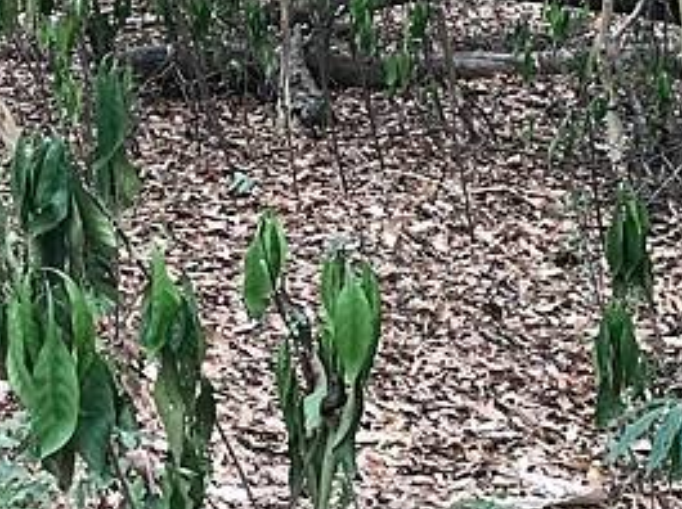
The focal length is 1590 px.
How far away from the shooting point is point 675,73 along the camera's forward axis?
6563mm

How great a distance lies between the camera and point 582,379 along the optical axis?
15.8 feet

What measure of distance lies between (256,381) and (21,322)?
2.86 m

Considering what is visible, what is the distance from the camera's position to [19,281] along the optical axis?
6.13ft

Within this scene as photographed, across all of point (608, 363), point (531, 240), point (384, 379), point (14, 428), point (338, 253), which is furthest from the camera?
point (531, 240)

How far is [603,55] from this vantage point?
5332mm

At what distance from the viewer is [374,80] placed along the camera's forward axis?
6762 millimetres

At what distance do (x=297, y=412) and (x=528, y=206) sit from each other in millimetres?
4131

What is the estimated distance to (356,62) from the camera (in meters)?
6.74

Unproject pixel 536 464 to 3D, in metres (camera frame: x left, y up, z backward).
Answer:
(-0.53, -0.56, -4.27)

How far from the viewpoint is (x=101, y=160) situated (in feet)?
6.97

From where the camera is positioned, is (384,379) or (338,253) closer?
(338,253)

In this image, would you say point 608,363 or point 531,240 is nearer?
point 608,363

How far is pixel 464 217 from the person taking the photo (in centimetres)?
588

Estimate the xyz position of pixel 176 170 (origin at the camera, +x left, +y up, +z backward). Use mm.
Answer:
(645, 328, -6218)

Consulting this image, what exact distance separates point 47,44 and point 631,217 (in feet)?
8.97

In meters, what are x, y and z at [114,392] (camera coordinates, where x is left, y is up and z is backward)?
(0.26, -0.16, -1.85)

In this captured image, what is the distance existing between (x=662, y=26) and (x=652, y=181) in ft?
3.31

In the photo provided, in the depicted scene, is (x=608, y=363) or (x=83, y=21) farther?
(x=83, y=21)

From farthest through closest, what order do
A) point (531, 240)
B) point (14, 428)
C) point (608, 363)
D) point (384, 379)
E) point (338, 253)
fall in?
point (531, 240) → point (384, 379) → point (608, 363) → point (14, 428) → point (338, 253)

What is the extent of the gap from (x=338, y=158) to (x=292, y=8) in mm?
610

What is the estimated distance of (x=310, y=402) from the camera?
190cm

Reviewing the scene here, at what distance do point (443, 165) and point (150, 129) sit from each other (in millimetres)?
1253
